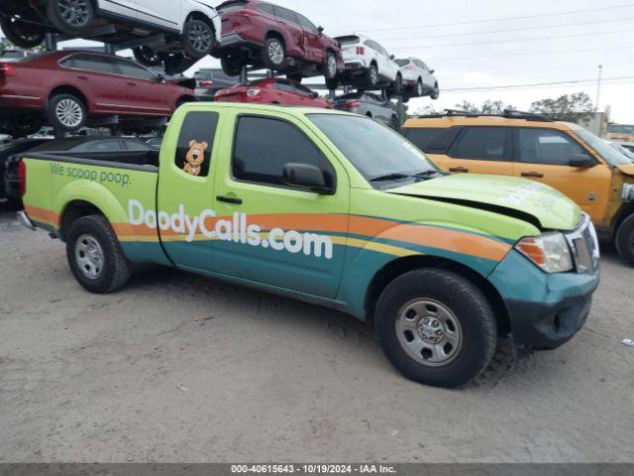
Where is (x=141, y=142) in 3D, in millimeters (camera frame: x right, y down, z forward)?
(-3134, -1704, 8922)

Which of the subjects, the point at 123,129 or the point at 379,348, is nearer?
the point at 379,348

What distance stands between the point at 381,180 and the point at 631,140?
22248 mm

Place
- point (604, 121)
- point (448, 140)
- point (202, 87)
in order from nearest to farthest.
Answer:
point (448, 140) → point (202, 87) → point (604, 121)

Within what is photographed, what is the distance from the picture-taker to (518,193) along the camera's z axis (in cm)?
344

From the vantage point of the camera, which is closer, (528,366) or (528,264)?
(528,264)

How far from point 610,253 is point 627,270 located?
0.93 metres

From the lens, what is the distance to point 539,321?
2883 millimetres

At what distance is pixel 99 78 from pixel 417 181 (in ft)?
27.6

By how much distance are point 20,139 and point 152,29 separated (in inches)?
144

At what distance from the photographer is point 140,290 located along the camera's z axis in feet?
16.9

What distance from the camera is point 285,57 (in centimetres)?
1373

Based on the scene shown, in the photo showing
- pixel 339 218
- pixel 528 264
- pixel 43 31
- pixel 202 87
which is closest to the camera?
pixel 528 264

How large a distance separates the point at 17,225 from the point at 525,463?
28.2 ft

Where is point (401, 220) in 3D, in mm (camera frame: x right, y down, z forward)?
(547, -112, 3230)

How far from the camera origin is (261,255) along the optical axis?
3.83 m

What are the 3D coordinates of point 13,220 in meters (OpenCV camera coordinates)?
(-5.32, -0.30, 8.77)

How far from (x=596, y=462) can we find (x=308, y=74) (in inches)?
626

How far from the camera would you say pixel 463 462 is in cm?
253

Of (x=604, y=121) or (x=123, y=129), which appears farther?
(x=604, y=121)

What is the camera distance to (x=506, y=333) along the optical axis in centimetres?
312

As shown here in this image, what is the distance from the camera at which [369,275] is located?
3.34 meters

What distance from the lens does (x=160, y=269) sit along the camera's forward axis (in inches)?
231
